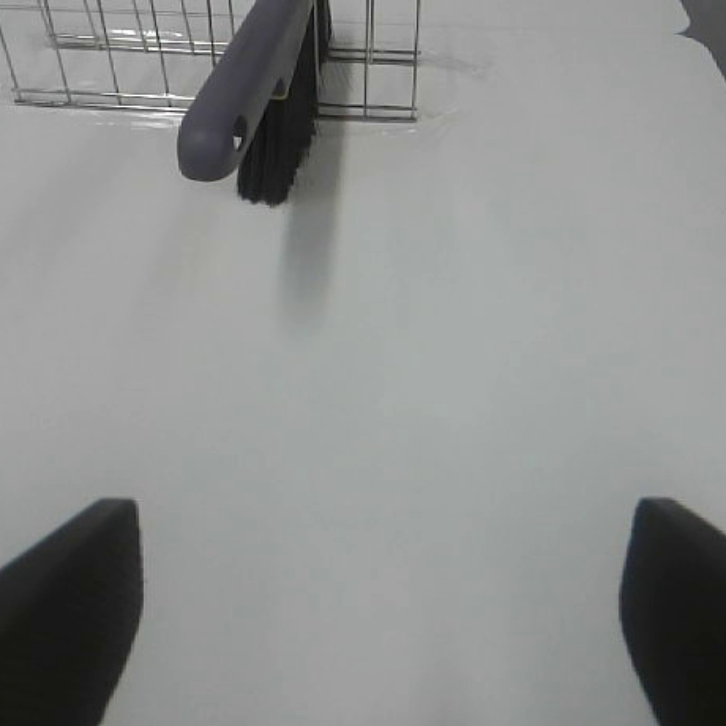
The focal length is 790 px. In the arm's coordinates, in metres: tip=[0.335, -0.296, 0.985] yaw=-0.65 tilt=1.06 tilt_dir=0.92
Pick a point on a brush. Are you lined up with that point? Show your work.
Brush: at (258, 95)
Spot straight below the gripper: below the image
Offset right in the image ≈ -0.057 m
Offset up in the image ≈ 0.292 m
Image right, in the arm's axes = (cos(yaw), sin(yaw)) = (cos(-0.65), sin(-0.65)) = (0.796, -0.605)
Image up, in the arm's axes = (-sin(yaw), cos(yaw)) = (0.605, 0.796)
Move = offset right · image right + offset up · image up = -0.057 · (0.796, -0.605) + 0.292 · (0.605, 0.796) = (0.131, 0.267) m
Goal = tip + move = (0.335, -0.296) + (0.131, 0.267) = (0.466, -0.029) m
Distance to move = √(0.131² + 0.267²) = 0.297 m
Lined up (within 0.02 m)? 0.297 ≥ 0.02, so no
